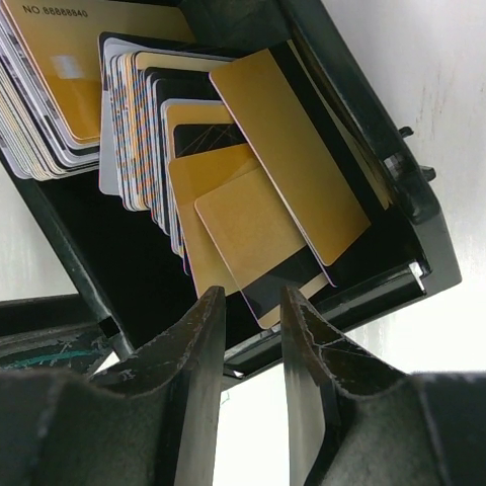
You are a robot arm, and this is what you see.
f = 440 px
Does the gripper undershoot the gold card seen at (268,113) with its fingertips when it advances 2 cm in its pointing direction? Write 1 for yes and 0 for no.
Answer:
1
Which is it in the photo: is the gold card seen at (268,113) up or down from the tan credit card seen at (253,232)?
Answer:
Up
